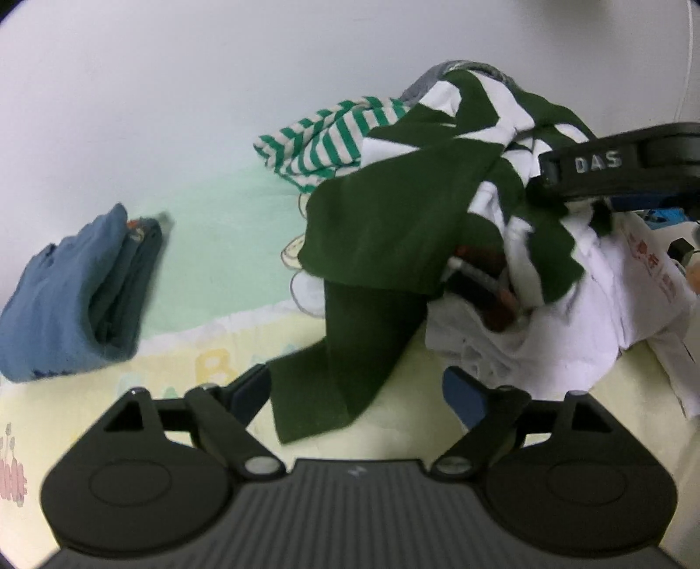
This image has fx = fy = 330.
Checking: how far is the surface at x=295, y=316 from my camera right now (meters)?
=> 0.234 m
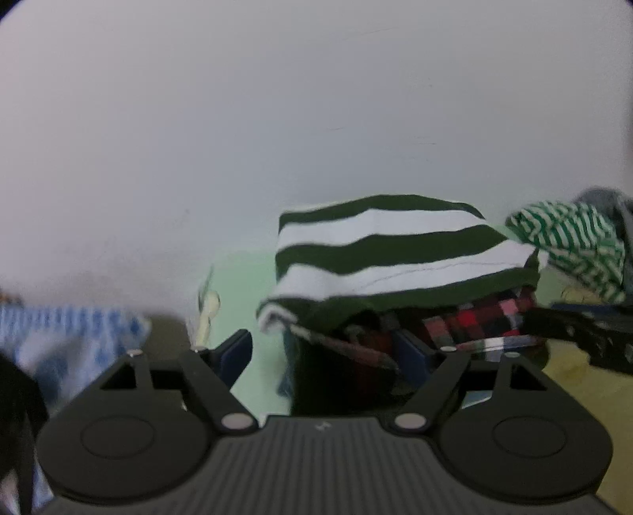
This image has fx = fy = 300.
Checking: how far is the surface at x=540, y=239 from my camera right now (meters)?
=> 0.345 m
